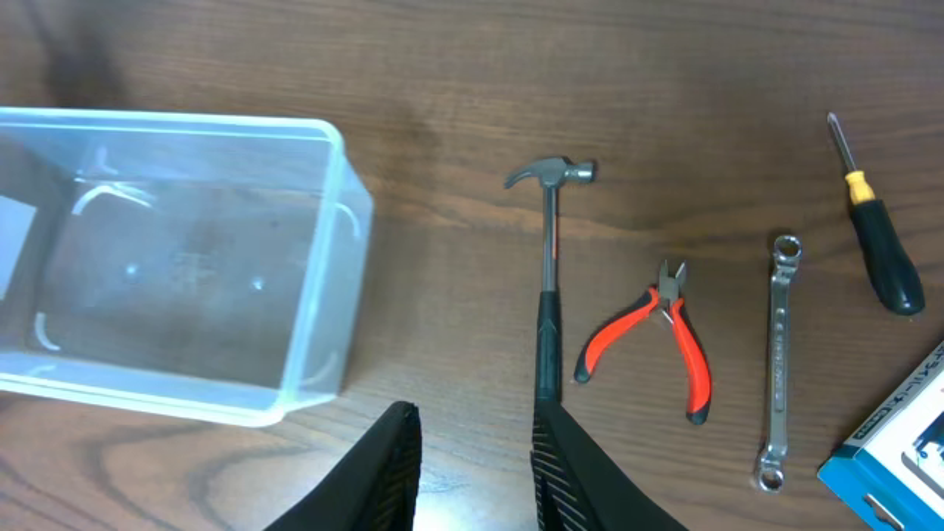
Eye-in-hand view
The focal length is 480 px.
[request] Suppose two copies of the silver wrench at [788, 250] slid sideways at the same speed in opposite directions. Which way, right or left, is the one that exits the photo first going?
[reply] right
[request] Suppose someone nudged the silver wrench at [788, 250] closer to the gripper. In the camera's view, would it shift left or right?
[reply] left
